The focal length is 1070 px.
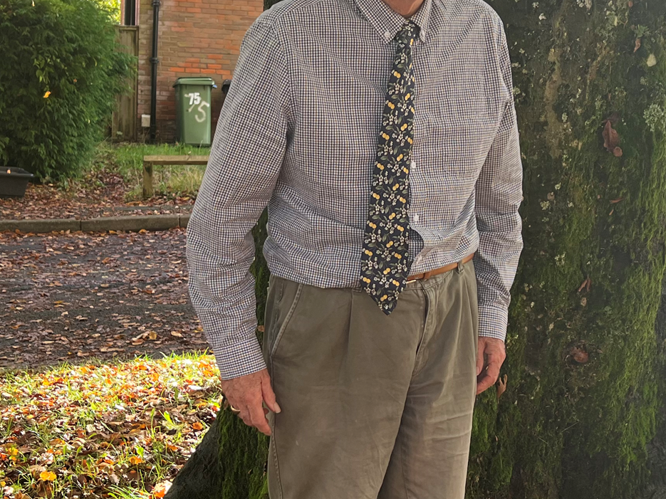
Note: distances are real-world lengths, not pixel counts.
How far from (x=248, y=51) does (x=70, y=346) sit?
5.36m

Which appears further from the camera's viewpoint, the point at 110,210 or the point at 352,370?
the point at 110,210

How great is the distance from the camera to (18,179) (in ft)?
43.0

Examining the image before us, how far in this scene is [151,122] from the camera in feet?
62.0

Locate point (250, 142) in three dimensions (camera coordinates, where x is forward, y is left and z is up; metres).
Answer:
(2.33, 0.18, 0.23)

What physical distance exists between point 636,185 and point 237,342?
1441 millimetres

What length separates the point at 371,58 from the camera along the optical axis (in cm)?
237

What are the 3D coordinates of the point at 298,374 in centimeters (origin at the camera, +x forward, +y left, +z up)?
(242, 8, -28)

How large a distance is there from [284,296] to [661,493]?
5.65ft

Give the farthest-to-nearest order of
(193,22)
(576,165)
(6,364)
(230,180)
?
(193,22) > (6,364) > (576,165) > (230,180)

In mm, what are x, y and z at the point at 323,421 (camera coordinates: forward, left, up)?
(2435, 22, -392)

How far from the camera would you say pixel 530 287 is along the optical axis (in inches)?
125

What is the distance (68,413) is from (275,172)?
128 inches

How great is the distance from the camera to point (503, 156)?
105 inches

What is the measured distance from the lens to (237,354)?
2.39m

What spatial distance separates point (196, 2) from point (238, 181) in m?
16.9

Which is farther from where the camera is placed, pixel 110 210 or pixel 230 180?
pixel 110 210

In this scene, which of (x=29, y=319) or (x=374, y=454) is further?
(x=29, y=319)

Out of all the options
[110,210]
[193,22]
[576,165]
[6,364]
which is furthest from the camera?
[193,22]

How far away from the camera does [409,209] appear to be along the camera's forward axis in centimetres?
238

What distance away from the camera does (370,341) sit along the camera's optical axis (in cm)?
240

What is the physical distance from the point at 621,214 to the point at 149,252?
8037mm

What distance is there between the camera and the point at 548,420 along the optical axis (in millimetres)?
3281
